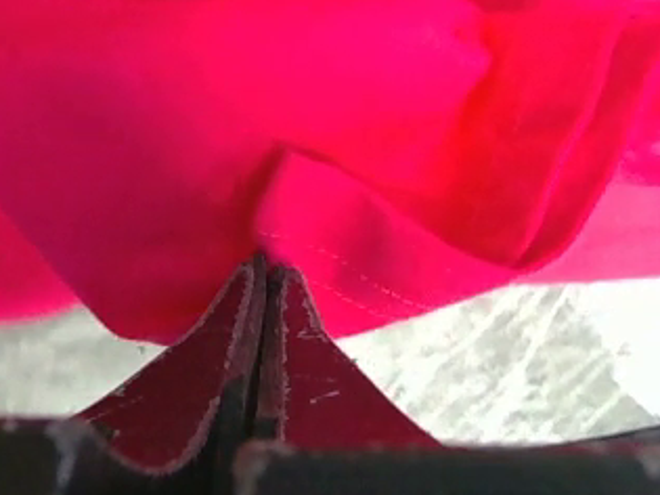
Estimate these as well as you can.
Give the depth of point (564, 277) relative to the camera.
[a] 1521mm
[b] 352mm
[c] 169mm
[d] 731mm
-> b
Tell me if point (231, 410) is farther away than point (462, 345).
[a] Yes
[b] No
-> b
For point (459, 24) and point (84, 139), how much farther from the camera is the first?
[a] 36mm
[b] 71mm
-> a
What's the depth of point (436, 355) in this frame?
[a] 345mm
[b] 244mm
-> a
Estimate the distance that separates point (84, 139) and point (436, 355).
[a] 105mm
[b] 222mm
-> b
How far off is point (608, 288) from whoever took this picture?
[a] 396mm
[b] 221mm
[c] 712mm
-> a
